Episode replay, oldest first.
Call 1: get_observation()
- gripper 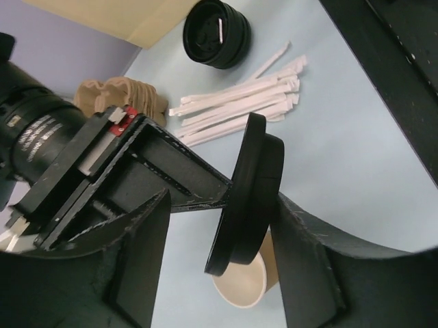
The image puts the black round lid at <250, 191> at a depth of eleven centimetres.
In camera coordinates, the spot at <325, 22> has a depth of thirty-four centimetres.
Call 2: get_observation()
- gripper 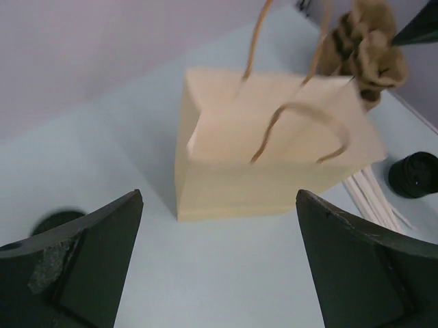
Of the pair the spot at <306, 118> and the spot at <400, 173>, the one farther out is the spot at <400, 173>.
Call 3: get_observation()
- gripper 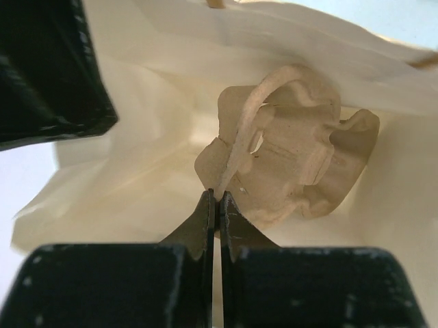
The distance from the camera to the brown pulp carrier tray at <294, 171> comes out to eighteen centimetres.
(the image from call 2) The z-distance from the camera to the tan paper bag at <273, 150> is fifty-one centimetres.
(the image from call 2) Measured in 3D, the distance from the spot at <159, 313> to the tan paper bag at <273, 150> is thirty-four centimetres.
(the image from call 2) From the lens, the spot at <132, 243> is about fourteen centimetres away.
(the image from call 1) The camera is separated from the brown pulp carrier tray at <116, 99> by fifty-four centimetres.
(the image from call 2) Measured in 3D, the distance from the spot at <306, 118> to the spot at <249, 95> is eleven centimetres.
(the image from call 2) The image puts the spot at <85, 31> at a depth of forty-three centimetres.
